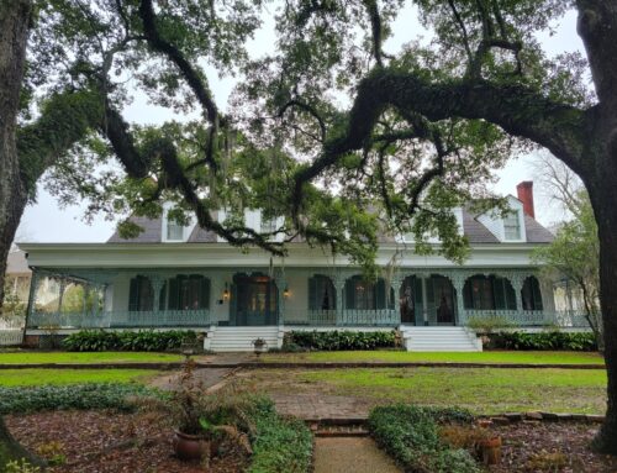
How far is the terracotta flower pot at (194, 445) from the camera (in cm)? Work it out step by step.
Edges: (172, 445), (210, 445)
Actual span ≈ 37.3 cm
Span in the image = 210 − 172 = 38 px
Focal length ≈ 400 px
Depth = focal length × actual span / span in the image = 400 × 37.3 / 38 = 392.6 cm
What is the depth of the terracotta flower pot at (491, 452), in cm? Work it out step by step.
Edges: (491, 436), (491, 464)
Actual span ≈ 27.9 cm
Span in the image = 464 − 436 = 28 px
Depth = focal length × actual span / span in the image = 400 × 27.9 / 28 = 398.6 cm
